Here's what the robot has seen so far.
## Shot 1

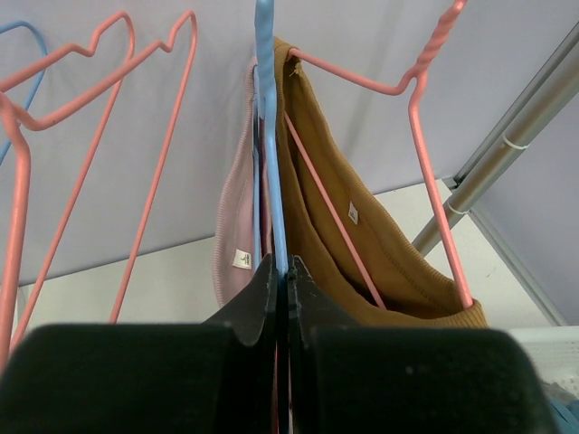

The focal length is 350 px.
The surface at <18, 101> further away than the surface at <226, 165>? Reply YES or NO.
NO.

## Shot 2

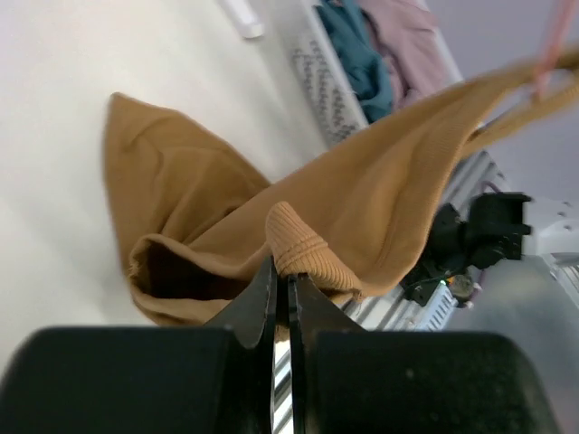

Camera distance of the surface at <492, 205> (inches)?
~18.1 inches.

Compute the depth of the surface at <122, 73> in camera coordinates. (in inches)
~15.8 inches.

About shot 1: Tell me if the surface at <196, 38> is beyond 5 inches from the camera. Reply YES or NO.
YES.

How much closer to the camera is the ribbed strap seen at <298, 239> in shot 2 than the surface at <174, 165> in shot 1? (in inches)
11.9 inches.

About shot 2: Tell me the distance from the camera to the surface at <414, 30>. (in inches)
~18.1 inches.

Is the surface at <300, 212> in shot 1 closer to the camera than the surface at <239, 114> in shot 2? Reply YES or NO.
YES.

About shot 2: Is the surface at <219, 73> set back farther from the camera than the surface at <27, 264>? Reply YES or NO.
YES.

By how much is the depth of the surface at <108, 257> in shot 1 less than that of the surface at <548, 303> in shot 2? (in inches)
6.0 inches.

